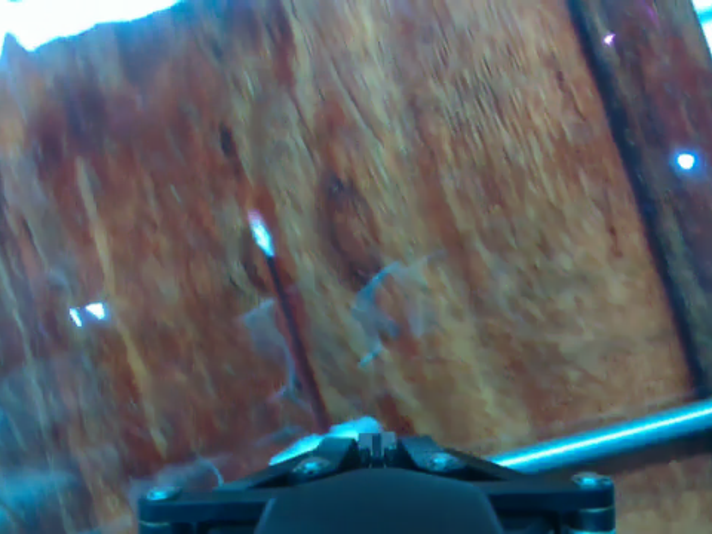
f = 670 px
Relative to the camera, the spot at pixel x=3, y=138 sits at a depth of 424 mm.
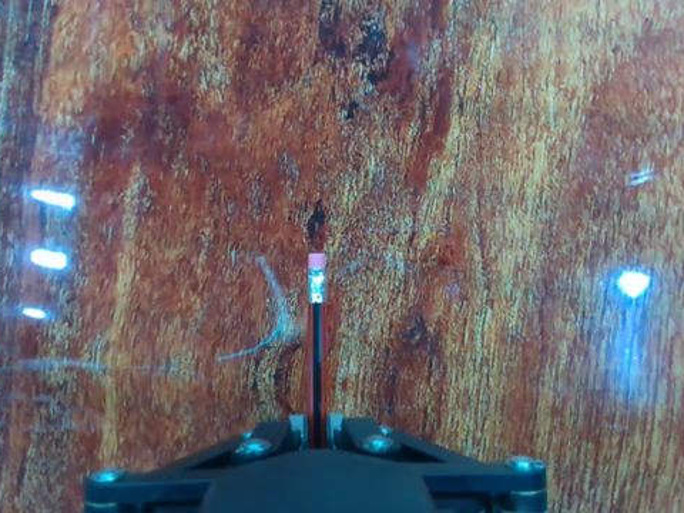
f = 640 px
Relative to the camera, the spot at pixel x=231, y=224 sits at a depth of 309 mm.
